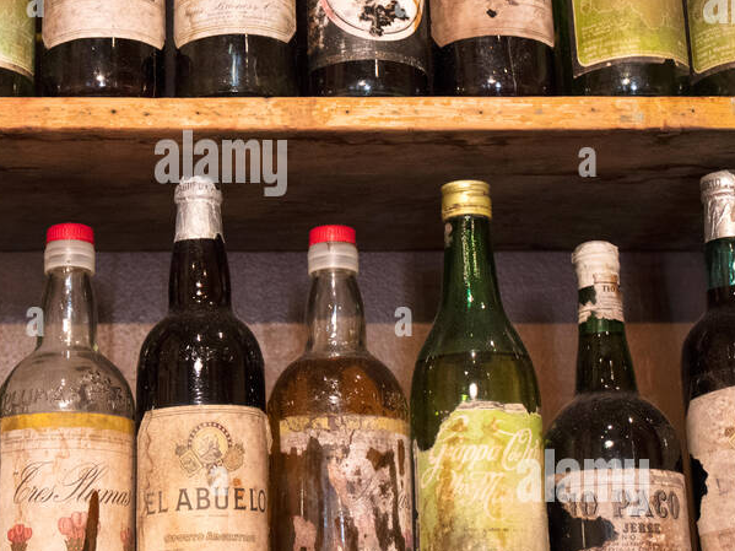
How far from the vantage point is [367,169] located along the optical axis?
1.13 meters

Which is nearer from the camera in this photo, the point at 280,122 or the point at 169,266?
the point at 280,122

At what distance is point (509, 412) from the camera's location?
106 centimetres

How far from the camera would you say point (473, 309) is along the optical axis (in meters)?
1.16

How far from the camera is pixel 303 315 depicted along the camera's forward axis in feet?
4.35

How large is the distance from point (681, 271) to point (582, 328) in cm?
23

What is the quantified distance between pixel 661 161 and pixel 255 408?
39 cm

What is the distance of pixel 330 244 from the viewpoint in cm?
111

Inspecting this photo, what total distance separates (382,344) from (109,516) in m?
0.41

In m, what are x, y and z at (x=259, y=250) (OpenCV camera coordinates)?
(-0.10, -0.02, 1.34)

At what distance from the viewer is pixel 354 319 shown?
3.67 ft

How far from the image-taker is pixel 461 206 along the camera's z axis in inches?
44.6

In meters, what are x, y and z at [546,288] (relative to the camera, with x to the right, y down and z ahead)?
(0.17, 0.01, 1.38)

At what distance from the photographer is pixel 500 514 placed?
102 cm

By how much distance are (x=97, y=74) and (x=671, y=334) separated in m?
0.63

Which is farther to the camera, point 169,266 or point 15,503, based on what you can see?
point 169,266

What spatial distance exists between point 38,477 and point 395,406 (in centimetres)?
27

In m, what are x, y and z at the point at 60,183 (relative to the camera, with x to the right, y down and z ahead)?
(-0.25, -0.08, 1.13)

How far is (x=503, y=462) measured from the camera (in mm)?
1039

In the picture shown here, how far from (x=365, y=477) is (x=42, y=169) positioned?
0.35 m
